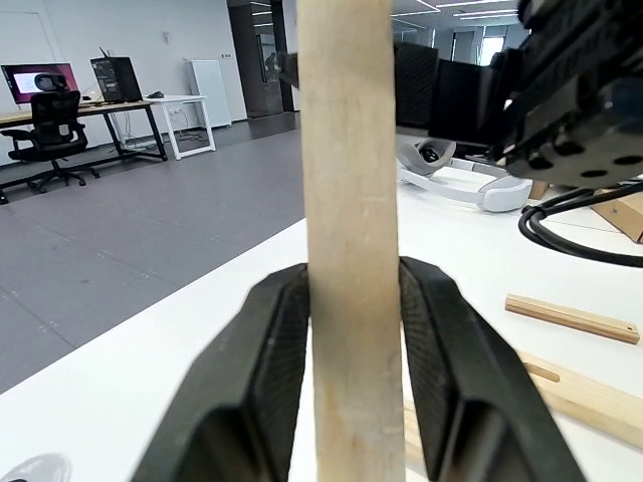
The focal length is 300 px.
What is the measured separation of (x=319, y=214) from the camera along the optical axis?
0.088 m

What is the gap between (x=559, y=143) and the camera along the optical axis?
9.0cm

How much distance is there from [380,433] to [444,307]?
5.1cm

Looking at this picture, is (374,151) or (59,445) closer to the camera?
(374,151)

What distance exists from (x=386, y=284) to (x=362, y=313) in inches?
0.43

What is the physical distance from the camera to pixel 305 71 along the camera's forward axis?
0.085m

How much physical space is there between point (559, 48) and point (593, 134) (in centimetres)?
3.2

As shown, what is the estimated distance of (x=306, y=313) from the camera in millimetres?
84

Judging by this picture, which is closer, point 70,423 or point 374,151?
point 374,151

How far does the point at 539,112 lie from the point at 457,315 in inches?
3.00

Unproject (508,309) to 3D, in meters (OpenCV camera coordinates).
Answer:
(0.213, 0.068, 0.385)

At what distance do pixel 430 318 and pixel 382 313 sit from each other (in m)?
0.025

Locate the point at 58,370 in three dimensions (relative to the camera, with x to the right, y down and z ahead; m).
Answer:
(-0.319, 0.129, 0.343)

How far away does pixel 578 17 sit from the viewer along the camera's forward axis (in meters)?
0.083

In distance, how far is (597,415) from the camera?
25.1 cm

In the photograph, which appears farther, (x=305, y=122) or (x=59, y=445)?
(x=59, y=445)

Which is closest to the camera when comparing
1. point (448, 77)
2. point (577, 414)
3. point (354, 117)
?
point (354, 117)

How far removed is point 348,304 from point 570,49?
0.098 m

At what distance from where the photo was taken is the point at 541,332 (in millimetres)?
350

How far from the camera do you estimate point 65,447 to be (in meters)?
0.271

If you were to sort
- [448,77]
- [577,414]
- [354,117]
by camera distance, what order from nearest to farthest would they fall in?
[354,117] < [448,77] < [577,414]

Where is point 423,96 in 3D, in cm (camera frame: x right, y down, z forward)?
(3.2, -6.2, 11.8)

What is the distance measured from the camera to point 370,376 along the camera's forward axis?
0.294ft
